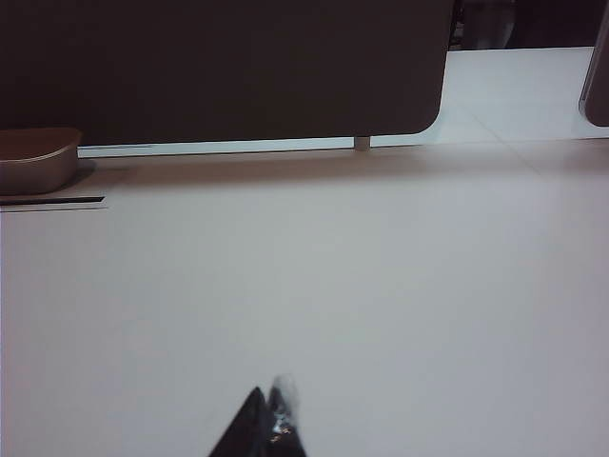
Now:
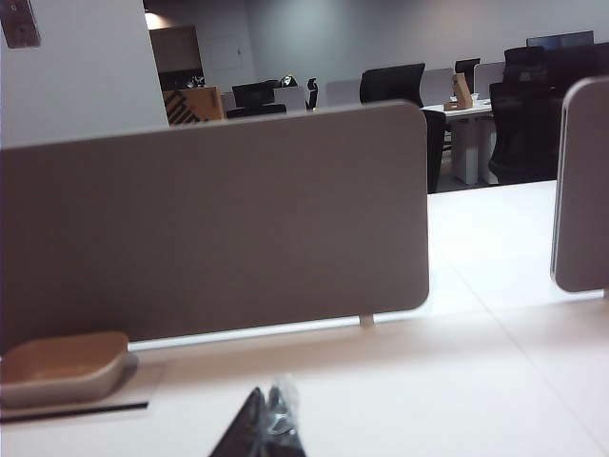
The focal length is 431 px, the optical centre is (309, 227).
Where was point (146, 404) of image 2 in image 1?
[100, 198]
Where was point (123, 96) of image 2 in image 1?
out of view
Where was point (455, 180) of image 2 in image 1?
hidden
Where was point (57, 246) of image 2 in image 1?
out of view
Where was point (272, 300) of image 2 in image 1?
[254, 103]
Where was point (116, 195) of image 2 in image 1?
out of view
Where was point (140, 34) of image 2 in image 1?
out of view
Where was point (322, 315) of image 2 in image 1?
[311, 129]
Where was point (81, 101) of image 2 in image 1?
out of view
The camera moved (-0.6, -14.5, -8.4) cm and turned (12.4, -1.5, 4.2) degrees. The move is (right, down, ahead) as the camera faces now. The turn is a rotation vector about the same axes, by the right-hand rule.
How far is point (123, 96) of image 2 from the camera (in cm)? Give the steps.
Match in image 1: out of view, so can't triangulate
Depth by eye ≈ 214.3 cm
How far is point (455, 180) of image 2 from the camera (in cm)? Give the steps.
Match in image 1: hidden, so can't triangulate
Depth by eye ≈ 417.0 cm
